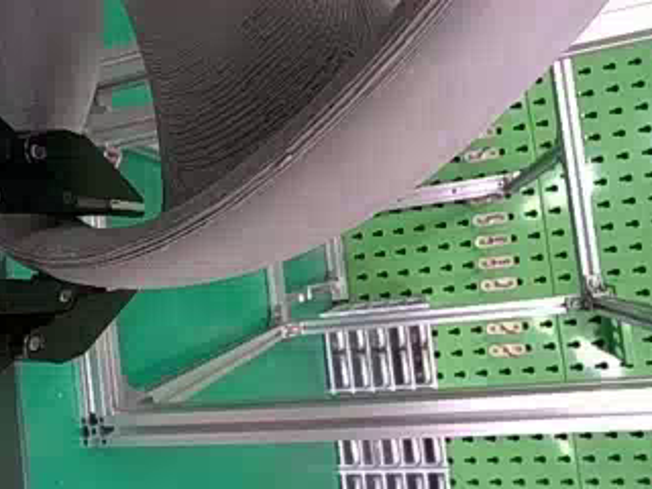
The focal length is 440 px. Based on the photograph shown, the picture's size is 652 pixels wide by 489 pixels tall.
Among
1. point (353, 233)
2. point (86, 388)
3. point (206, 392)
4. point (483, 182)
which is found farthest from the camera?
point (353, 233)

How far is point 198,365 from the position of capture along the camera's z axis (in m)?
0.399

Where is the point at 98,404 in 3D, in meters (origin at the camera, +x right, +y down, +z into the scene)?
(-0.146, 0.103, 0.277)

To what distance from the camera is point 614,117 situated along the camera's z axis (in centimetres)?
94.7

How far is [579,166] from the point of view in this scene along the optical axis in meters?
0.557

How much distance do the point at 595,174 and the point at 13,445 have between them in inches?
42.30

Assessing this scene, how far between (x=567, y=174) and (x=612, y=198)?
0.495 meters

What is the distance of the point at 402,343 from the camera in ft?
2.940

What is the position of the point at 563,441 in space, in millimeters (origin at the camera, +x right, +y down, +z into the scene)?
(527, 438, 975)

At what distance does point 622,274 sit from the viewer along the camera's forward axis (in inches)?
37.08

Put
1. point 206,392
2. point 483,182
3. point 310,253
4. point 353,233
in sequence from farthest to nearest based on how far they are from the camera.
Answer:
point 353,233 > point 483,182 > point 310,253 > point 206,392

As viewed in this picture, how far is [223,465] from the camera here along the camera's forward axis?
0.450 meters

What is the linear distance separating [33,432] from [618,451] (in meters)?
1.123

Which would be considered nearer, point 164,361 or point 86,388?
point 86,388

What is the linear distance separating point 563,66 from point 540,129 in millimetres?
459

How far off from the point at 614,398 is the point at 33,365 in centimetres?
31.9

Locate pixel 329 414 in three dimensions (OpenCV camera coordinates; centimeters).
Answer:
(0.2, 9.9, 25.5)

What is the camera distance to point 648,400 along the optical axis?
8.86 inches

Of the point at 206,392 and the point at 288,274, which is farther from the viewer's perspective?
the point at 288,274

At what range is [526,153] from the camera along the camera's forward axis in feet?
3.226

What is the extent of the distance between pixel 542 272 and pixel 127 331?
0.902 m

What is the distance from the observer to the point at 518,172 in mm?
982

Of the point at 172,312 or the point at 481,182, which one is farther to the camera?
the point at 481,182
